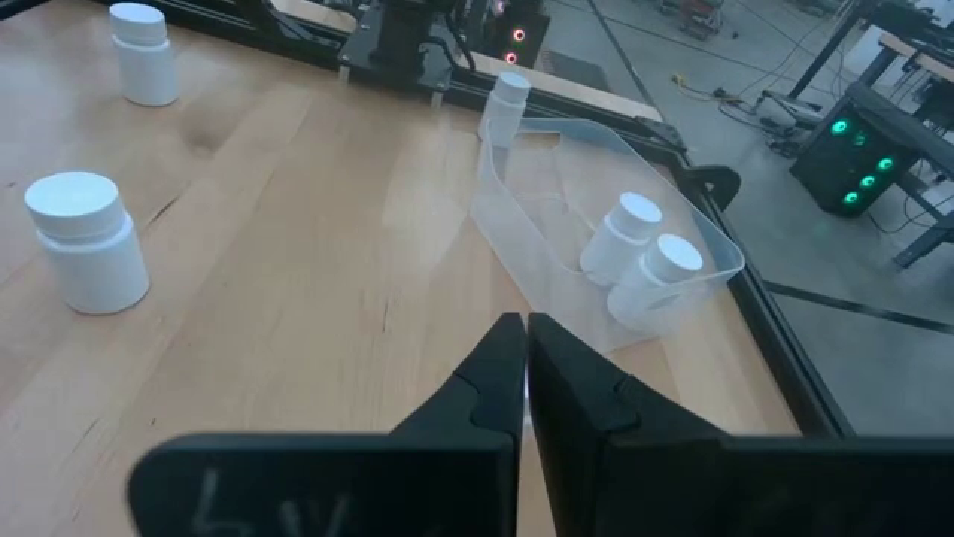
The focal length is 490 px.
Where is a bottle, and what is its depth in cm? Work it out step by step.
Location: (75, 202)
Endpoints: (61, 173), (119, 309)
Size in pixels = √((119 - 61)² + (309 - 173)²) = 148 px
Actual size ≈ 7.5 cm
Depth = focal length · actual size / size in pixels = 490 · 7.5 / 148 = 24.8 cm
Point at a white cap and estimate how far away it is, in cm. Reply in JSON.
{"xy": [140, 29], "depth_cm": 36.7}
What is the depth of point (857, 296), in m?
2.234
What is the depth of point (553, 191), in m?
0.493
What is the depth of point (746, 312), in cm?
43.7
